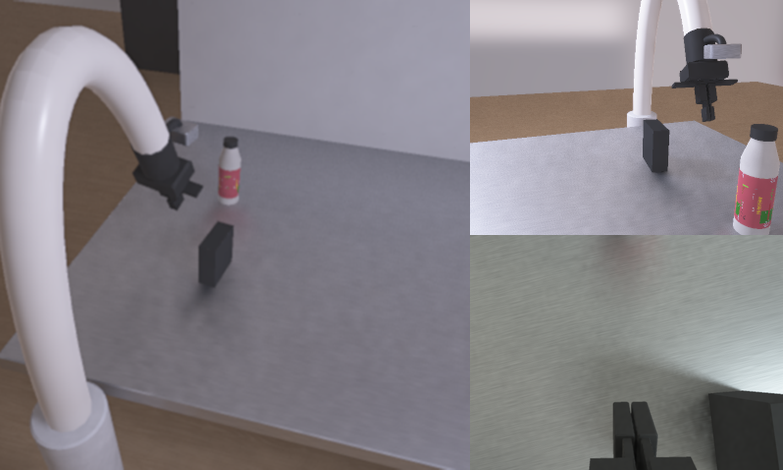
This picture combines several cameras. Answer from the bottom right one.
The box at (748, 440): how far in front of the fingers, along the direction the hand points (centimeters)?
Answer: 2.5 cm
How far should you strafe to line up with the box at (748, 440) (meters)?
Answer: Right by 0.079 m
